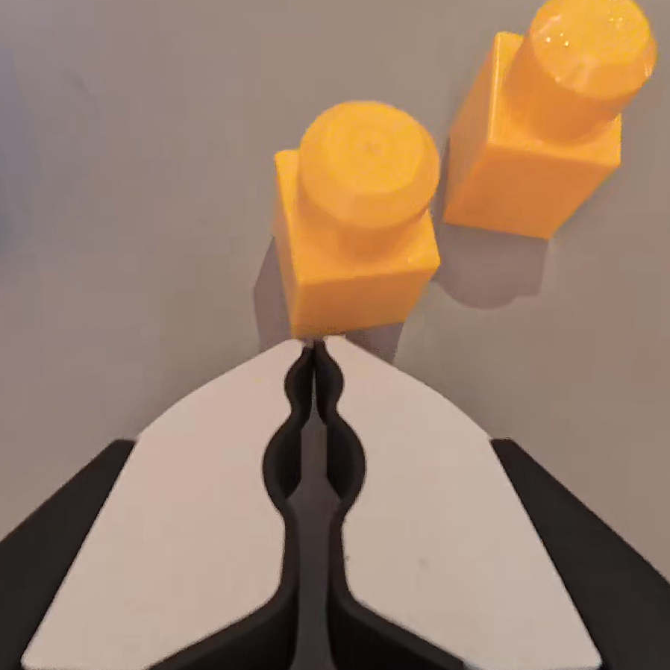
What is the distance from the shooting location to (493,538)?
0.077 metres

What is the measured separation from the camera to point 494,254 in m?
0.176

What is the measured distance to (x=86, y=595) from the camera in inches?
2.66

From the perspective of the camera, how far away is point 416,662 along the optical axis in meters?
0.062

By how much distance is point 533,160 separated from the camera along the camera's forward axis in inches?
5.69

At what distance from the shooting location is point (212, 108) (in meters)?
0.181

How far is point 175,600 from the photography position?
6.7cm

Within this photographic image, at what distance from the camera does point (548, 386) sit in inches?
6.51

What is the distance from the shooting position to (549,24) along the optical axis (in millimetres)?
129
